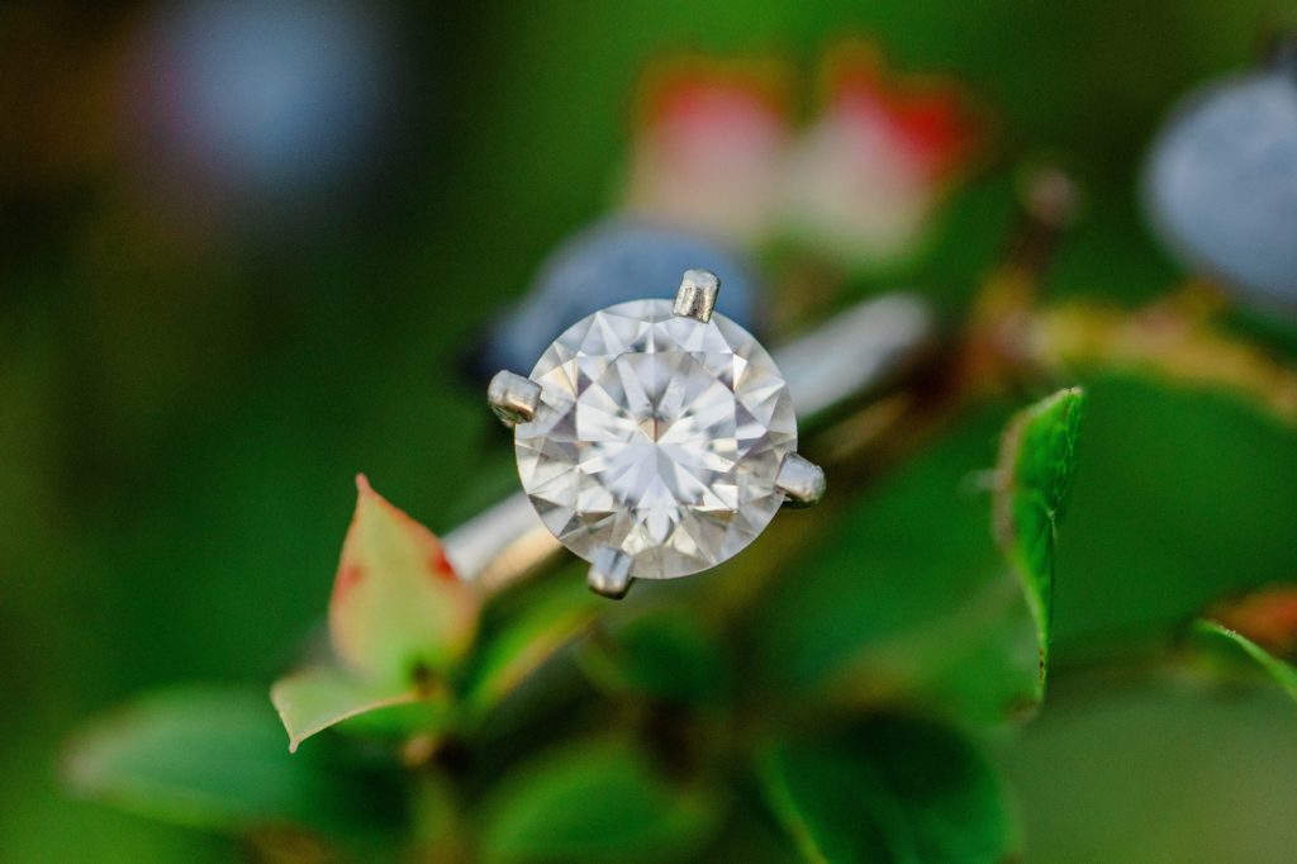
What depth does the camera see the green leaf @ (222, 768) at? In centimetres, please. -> 5.8 cm.
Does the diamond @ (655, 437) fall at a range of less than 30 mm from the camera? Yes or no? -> No.
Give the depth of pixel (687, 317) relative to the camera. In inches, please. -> 1.9 in.
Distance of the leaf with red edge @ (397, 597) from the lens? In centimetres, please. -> 5.1 cm.
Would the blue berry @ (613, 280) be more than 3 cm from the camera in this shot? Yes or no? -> Yes.
